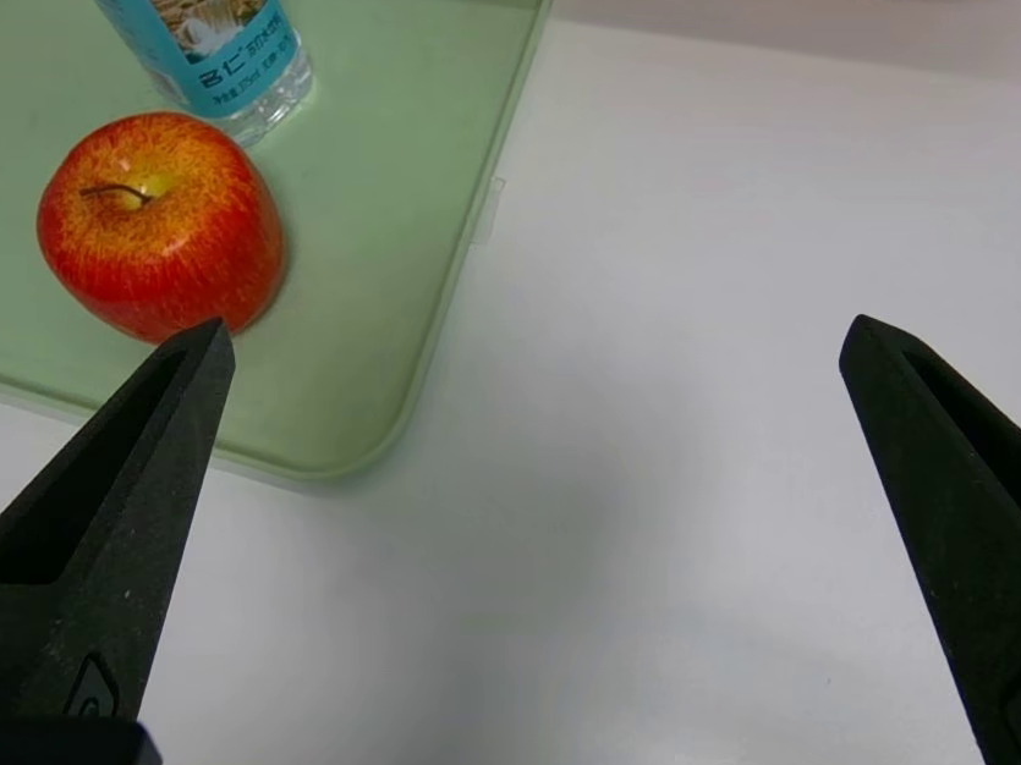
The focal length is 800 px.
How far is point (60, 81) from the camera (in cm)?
36.9
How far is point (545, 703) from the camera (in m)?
0.254
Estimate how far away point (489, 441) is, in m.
0.286
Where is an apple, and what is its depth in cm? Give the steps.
Location: (158, 220)
Endpoints: (78, 143), (254, 320)
Size in the image = √((254 − 78)² + (320 − 143)²) = 250 px
True size ≈ 8.2 cm
Depth = focal length × true size / size in the image = 800 × 8.2 / 250 = 26.2 cm
